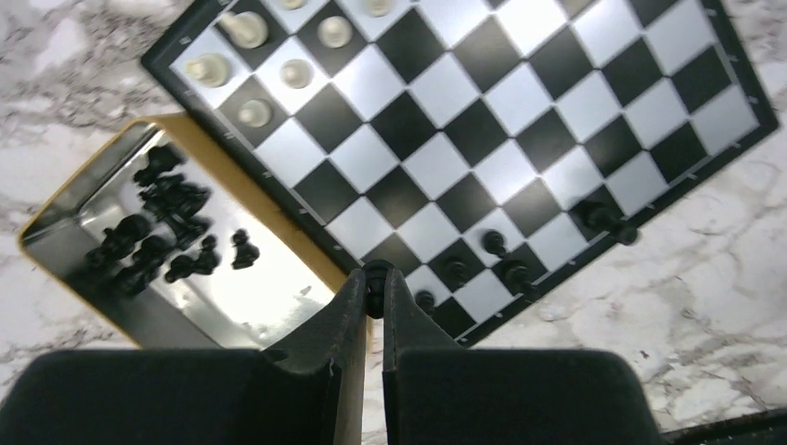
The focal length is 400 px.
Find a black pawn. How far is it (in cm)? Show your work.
Pixel: (247, 252)
Edge pixels: (244, 230), (246, 267)
Apparent size = √((246 − 244)² + (267 − 230)²) = 37 px
True size ≈ 2.6 cm
Distance from the camera = focal length × true size / apparent size = 400 × 2.6 / 37 = 28.1 cm
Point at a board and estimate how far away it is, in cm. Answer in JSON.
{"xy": [493, 113], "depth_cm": 24.4}
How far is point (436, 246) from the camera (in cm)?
27.1
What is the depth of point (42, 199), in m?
0.27
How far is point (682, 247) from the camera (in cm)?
29.9
